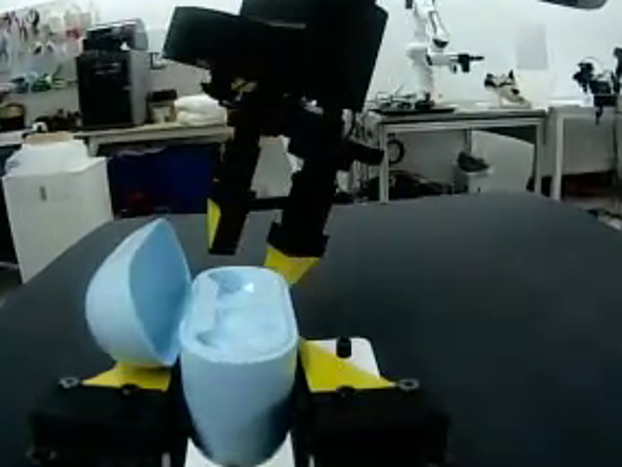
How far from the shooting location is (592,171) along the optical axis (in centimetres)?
327.6

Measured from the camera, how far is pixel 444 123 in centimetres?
213.1

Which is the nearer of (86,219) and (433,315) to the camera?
(433,315)

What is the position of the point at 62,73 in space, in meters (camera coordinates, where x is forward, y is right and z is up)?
(2.738, -1.729, 1.097)

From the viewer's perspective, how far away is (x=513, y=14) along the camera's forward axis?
2.769 metres

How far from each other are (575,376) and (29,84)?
3463 millimetres

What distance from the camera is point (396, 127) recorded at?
213.7cm

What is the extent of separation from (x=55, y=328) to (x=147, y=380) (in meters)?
0.321

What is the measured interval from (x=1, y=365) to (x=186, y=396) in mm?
292

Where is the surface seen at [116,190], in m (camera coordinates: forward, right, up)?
(2.596, -1.166, 0.240)

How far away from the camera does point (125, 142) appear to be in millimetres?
2608

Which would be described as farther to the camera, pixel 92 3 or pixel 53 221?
pixel 92 3

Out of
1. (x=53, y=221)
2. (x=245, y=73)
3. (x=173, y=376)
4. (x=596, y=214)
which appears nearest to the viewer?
(x=173, y=376)

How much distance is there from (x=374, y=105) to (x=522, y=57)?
1123 mm

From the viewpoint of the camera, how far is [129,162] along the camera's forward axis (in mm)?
2574

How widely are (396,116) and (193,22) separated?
209.9 cm

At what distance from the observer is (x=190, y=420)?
0.092 m

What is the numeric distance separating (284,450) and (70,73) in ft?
10.654

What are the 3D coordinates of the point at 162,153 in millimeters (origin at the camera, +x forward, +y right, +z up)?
(2636, -888, 471)

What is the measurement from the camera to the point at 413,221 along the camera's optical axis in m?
0.594

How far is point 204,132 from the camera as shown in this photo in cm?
236.8

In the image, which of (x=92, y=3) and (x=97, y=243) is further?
(x=92, y=3)

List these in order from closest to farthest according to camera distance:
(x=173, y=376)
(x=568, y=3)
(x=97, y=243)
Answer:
(x=173, y=376) < (x=568, y=3) < (x=97, y=243)
